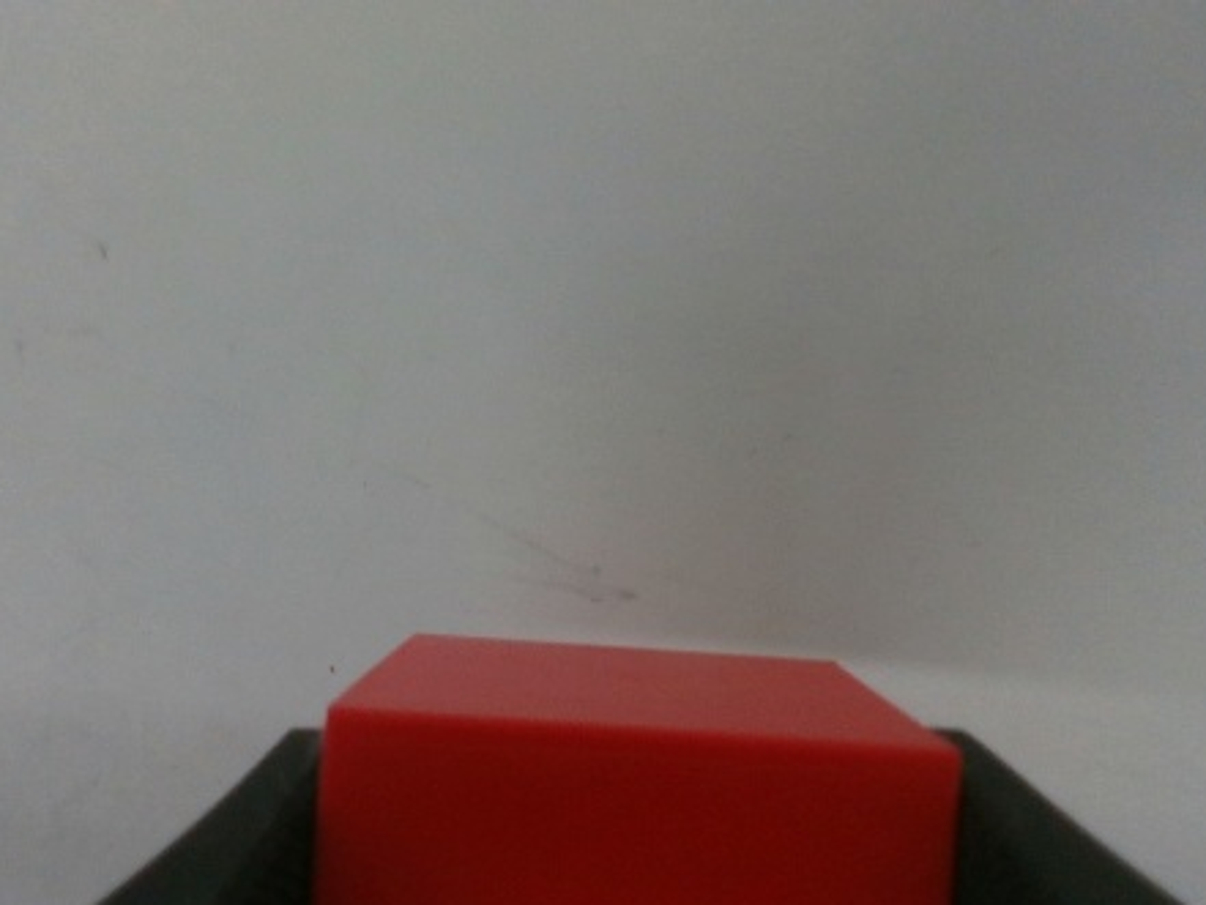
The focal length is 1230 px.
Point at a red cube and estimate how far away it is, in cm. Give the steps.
Position in the image: (616, 816)
Opposite edges: (318, 810), (955, 810)
Size in pixels = 955 - 318 = 637 px
Actual size ~ 5.3 cm
Distance = focal length * actual size / size in pixels = 1230 * 5.3 / 637 = 10.2 cm
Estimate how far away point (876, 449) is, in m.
0.179
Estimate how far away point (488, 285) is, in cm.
18.3
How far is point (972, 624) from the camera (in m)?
0.179
